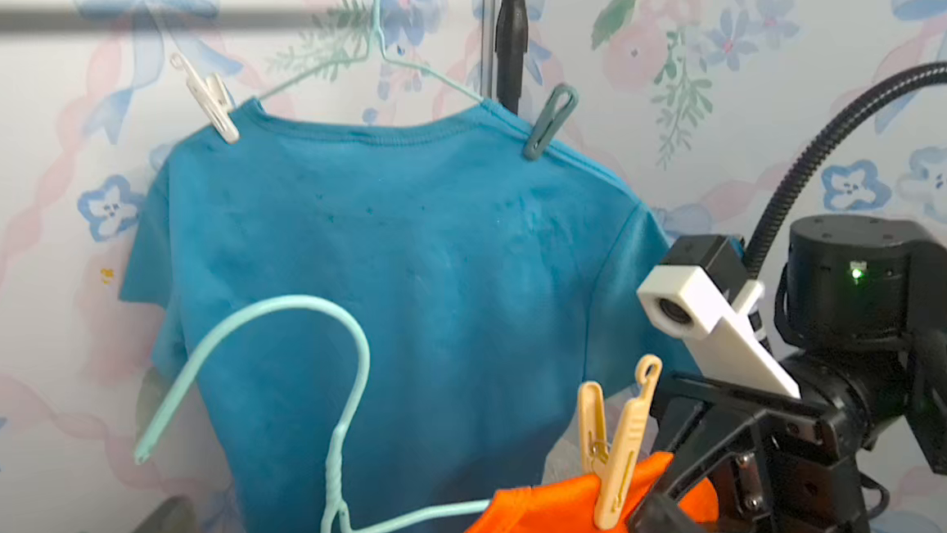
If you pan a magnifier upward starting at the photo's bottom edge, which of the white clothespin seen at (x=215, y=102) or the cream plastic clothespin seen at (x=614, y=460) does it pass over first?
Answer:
the cream plastic clothespin
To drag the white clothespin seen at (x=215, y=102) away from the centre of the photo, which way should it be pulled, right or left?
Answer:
left
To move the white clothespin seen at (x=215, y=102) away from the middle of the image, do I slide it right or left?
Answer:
left
